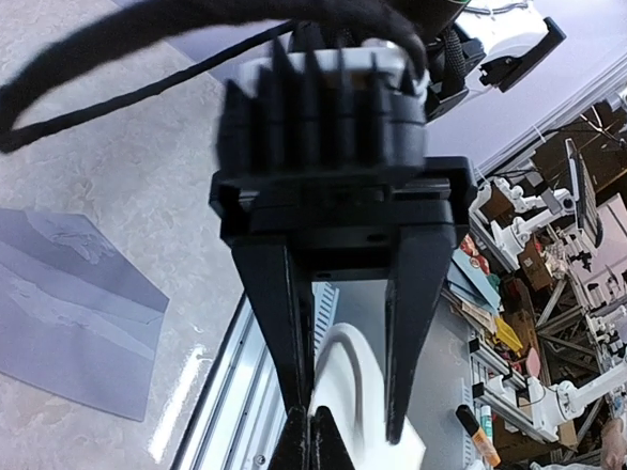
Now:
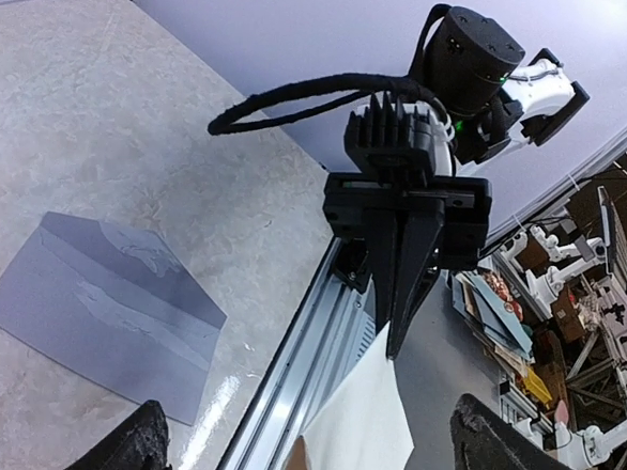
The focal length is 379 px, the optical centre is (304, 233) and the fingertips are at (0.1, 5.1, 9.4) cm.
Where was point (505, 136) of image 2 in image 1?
[462, 85]
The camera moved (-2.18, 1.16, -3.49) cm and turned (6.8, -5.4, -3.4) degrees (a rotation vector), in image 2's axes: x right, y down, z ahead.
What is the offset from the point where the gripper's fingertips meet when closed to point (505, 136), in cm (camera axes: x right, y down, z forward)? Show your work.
Match in image 1: (462, 85)
Lens distortion: too large to triangulate
Estimated depth ~ 26.0 cm
Right of the camera ~ 15.7 cm
Down from the camera ~ -7.6 cm
From the fingertips = (right, down, depth) - fingertips = (15.7, -7.6, 26.0) - (0.1, 5.1, 9.4) = (15.6, -12.7, 16.6) cm
Between the fingers? no
